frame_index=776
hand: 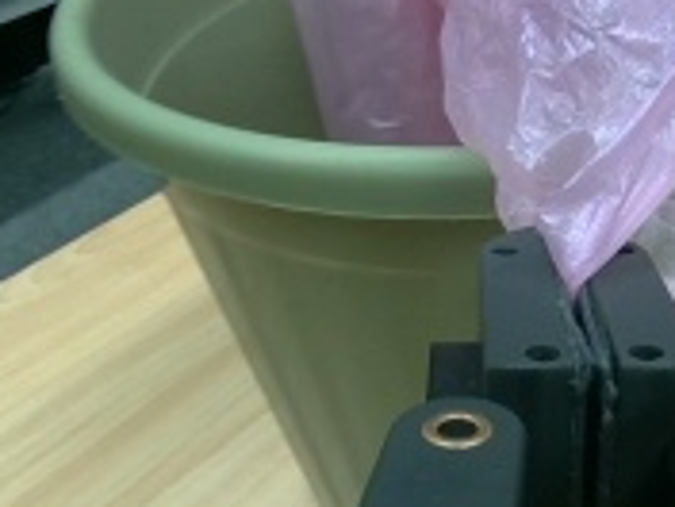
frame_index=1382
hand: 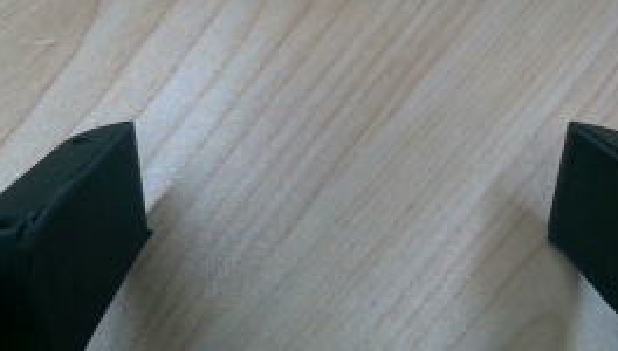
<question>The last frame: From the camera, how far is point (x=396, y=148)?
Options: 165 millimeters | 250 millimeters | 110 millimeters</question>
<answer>110 millimeters</answer>
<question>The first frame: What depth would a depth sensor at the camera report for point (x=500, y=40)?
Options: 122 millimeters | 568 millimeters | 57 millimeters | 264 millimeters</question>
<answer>122 millimeters</answer>
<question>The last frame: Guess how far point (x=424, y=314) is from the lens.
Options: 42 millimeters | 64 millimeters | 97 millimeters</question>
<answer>97 millimeters</answer>
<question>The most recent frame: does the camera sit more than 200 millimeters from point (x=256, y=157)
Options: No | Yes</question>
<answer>No</answer>
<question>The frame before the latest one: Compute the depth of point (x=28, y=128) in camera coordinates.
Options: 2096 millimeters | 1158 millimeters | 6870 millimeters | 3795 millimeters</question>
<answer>2096 millimeters</answer>
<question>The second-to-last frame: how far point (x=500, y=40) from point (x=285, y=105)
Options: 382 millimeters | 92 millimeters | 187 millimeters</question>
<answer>187 millimeters</answer>
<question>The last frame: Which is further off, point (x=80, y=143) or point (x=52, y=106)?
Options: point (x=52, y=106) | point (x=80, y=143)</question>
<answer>point (x=52, y=106)</answer>
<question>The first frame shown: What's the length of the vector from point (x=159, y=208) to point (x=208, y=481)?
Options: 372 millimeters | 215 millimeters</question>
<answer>215 millimeters</answer>
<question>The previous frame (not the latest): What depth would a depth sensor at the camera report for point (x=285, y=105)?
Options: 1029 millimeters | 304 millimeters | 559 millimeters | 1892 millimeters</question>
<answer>304 millimeters</answer>
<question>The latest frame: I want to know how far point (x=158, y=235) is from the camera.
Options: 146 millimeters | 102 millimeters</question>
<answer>102 millimeters</answer>
